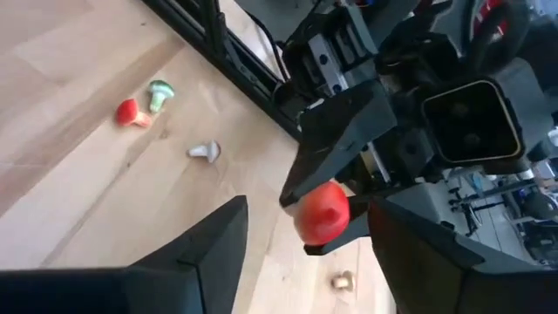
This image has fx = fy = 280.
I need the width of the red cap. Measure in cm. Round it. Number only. 3
